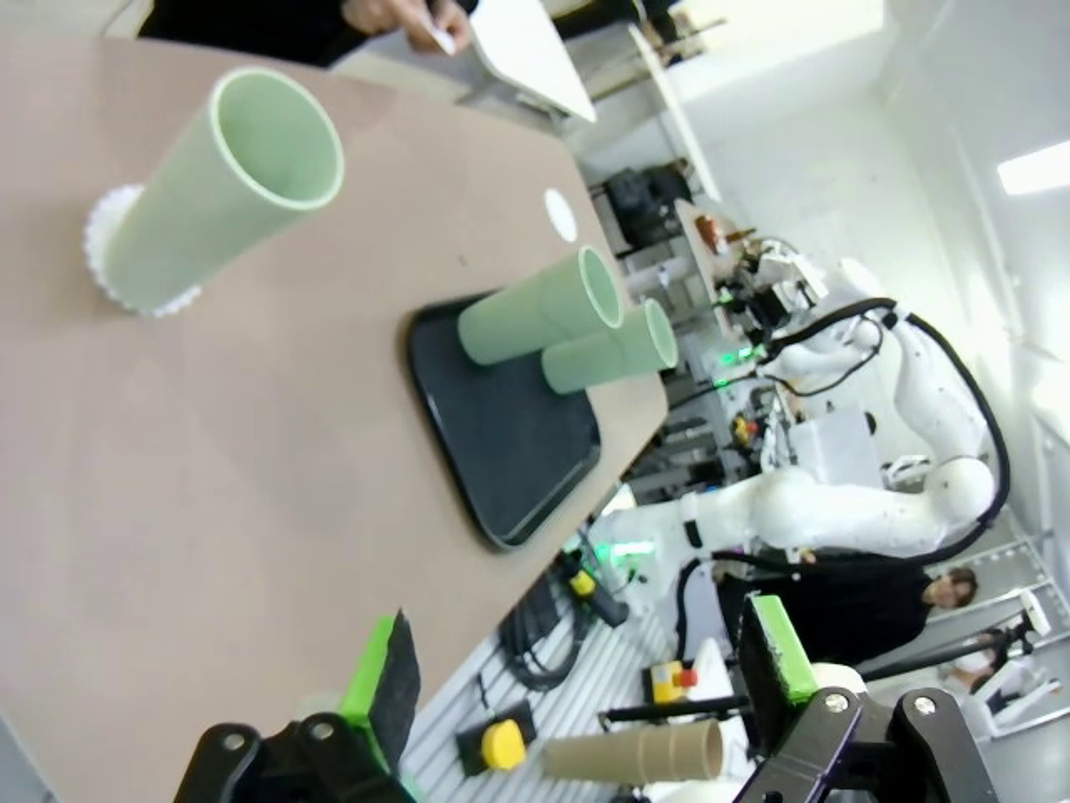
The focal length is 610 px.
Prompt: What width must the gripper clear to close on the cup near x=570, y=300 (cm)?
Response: 6.9

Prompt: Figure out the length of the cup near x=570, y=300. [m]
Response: 0.171

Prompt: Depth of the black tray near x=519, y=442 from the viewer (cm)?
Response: 69.2

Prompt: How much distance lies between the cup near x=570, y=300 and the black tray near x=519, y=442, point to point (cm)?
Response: 19.7

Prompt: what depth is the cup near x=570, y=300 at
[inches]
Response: 22.2

